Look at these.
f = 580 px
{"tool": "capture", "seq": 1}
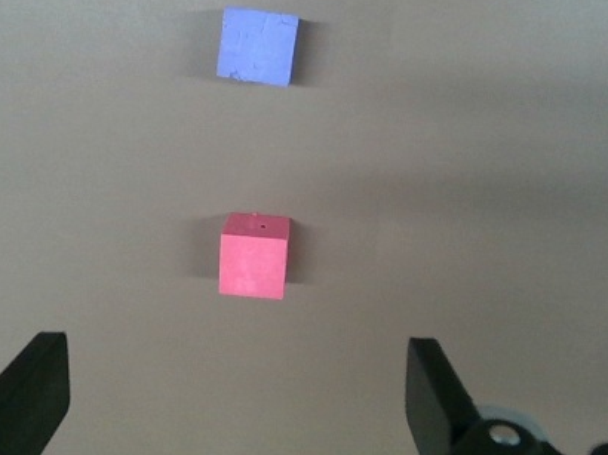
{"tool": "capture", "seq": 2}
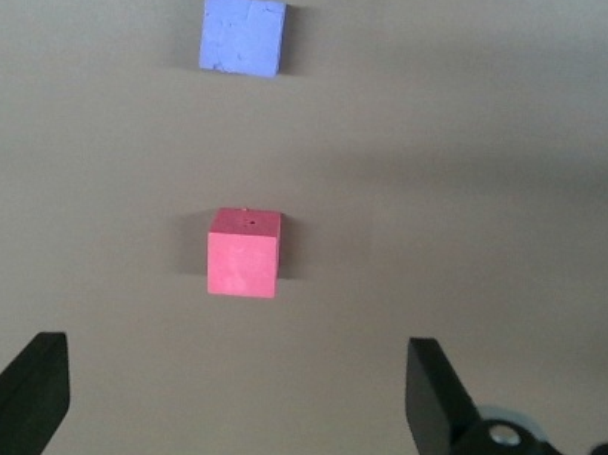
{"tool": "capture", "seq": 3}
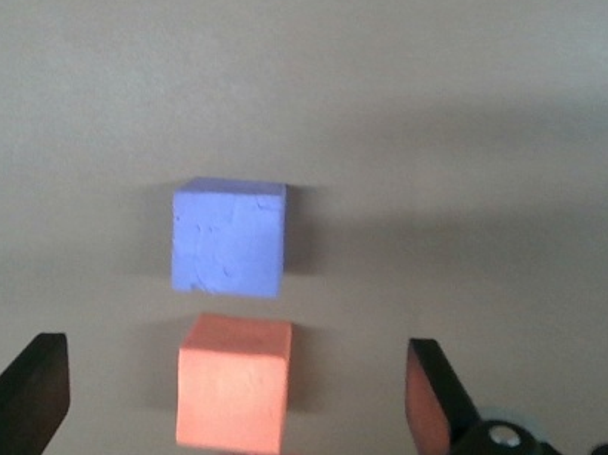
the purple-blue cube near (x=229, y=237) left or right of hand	Left
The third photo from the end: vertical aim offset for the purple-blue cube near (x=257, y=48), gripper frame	Up by 0.121 metres
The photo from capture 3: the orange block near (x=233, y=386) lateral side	Left
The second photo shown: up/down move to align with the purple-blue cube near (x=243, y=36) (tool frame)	Up by 0.128 metres
